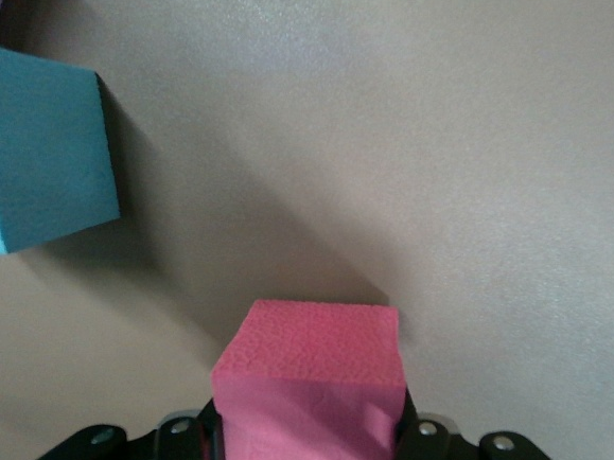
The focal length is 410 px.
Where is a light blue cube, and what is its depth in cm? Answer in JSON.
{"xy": [53, 149], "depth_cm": 14.0}
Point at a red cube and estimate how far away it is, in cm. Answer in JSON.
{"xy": [310, 399], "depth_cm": 12.3}
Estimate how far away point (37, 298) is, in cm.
19.0
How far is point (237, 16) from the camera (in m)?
0.15
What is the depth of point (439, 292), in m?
0.17
